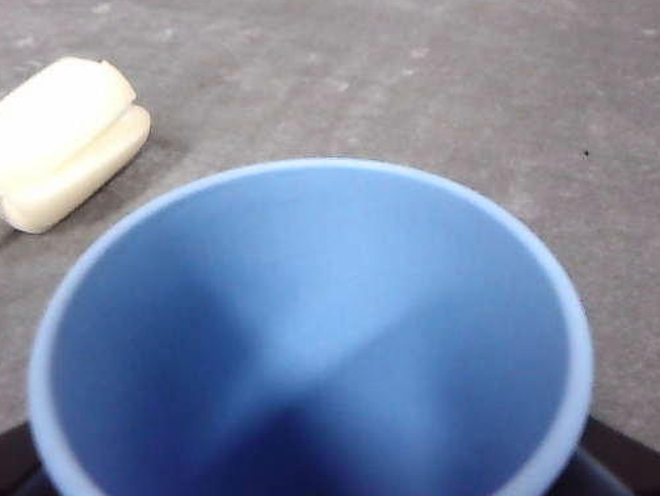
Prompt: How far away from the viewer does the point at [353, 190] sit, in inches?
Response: 4.6 in

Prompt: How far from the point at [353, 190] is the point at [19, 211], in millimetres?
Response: 195 mm

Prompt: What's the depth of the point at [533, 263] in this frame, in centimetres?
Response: 9.6 cm

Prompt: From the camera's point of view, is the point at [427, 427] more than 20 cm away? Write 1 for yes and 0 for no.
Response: 0

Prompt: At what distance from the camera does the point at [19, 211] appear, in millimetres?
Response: 254 mm

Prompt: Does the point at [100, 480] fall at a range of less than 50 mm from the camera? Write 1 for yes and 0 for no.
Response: 0

